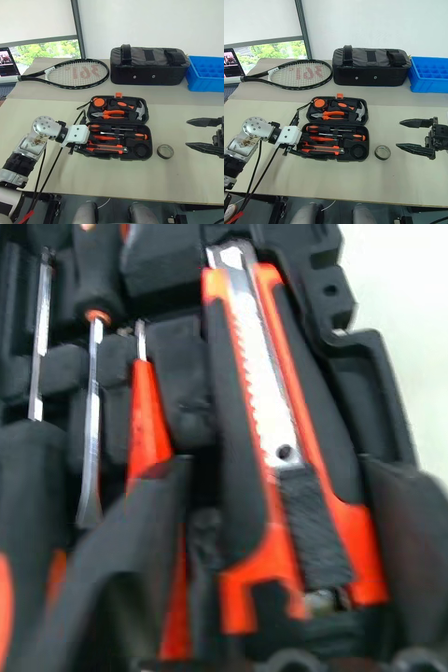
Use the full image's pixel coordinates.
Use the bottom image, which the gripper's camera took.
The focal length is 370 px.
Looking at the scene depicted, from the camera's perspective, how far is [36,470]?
0.120m

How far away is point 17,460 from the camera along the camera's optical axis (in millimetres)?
122

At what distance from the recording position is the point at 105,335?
147mm

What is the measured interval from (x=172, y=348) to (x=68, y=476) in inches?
2.22

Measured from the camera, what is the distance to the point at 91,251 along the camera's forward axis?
15.6 centimetres

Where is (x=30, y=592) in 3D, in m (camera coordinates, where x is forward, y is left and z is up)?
(0.104, 0.054, -0.040)

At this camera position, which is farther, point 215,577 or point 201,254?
point 201,254

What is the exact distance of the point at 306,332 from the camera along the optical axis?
120mm

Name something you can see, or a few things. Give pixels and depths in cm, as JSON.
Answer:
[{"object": "orange-and-black utility knife", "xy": [273, 424], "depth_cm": 10.6}, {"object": "slim orange tester screwdriver", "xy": [145, 415], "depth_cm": 12.2}]

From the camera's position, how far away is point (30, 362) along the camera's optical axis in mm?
145

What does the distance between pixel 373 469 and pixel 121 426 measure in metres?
0.082

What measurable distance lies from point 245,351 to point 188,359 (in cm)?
2.1

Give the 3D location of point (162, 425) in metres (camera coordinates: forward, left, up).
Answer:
(0.122, 0.020, 0.007)

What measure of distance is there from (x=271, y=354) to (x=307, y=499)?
0.049m

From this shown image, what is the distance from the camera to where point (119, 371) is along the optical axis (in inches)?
5.21

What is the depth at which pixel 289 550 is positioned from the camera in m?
0.088

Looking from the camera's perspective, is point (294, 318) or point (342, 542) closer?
point (342, 542)

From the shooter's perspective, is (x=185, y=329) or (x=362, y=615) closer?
(x=362, y=615)
